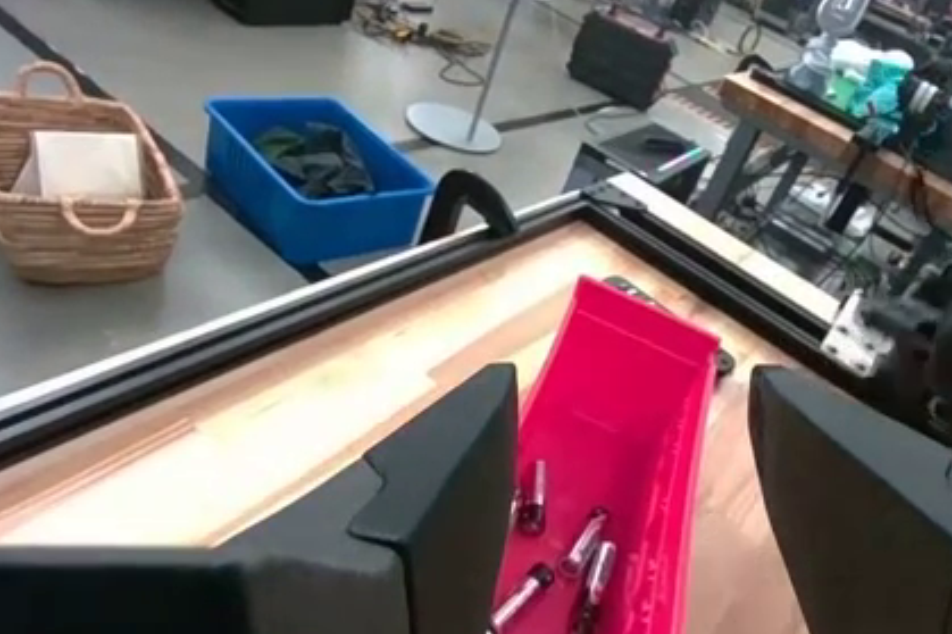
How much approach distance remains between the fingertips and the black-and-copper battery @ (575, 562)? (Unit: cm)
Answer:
24.0 cm
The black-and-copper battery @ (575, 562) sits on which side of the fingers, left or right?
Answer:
left
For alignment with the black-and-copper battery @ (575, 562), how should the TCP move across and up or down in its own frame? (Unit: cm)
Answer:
left by 1.2 cm and down by 24.1 cm
